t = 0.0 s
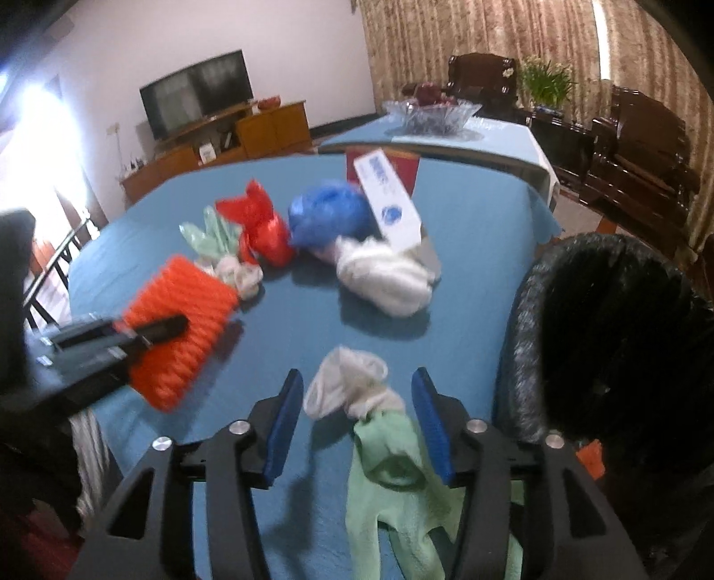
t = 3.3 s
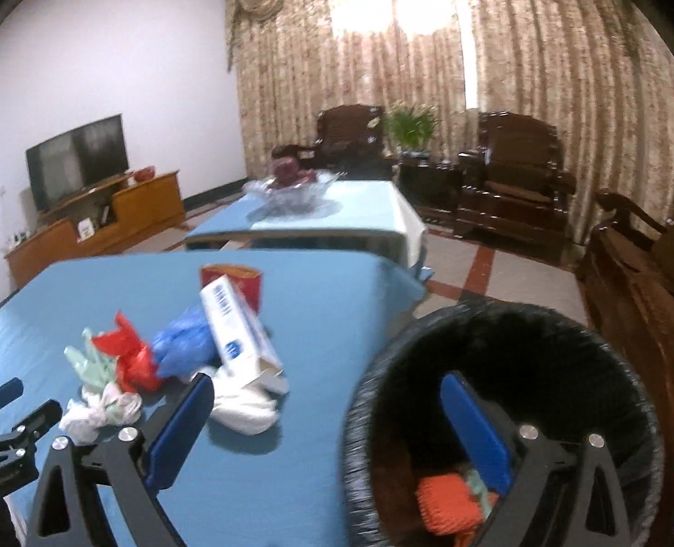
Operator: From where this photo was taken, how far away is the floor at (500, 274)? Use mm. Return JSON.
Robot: {"value_mm": 1400}
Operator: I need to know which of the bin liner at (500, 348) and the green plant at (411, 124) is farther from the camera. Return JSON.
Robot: {"value": "green plant"}
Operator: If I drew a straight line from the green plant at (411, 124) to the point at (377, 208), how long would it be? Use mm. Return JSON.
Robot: {"value_mm": 1547}
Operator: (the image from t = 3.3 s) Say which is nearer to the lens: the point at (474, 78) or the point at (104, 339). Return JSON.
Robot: {"value": "point at (104, 339)"}
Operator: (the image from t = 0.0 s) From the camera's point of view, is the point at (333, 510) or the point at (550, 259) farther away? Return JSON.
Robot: {"value": "point at (550, 259)"}
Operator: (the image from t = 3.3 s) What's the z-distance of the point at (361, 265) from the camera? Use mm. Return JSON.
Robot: {"value_mm": 466}
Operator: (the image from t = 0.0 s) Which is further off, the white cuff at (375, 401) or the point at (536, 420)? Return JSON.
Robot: {"value": "white cuff at (375, 401)"}
